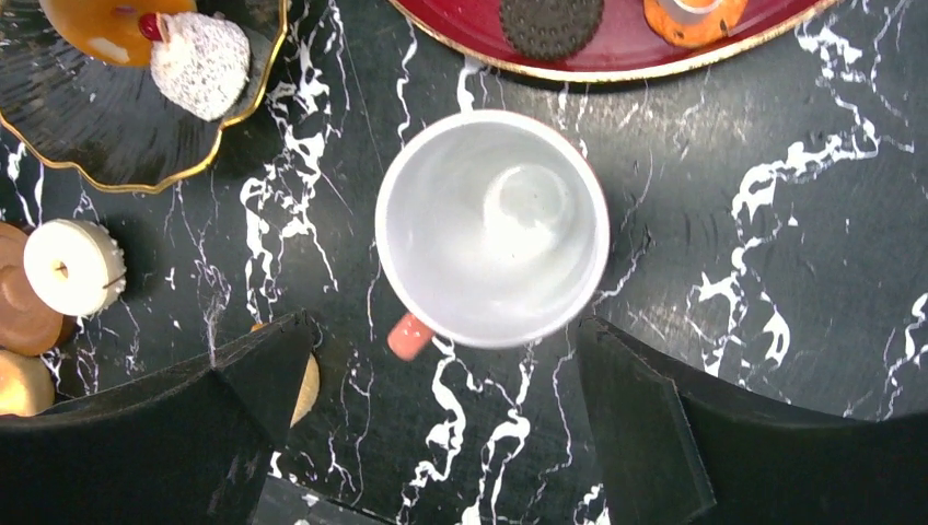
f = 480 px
Seen from the camera, does reaching the orange sweet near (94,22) from its left put the hand between the dark cookie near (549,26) and the orange sweet? -> No.
Tearing strips off a print of this image starting at its bottom, which of the orange sweet or the cup is torn away first? -> The cup.
Which direction of camera yaw, left or right, would take the orange sweet farther from the middle of the image? -> Right.
If the image is read out row by row starting from the top, is the orange sweet reached before the cup? -> Yes.
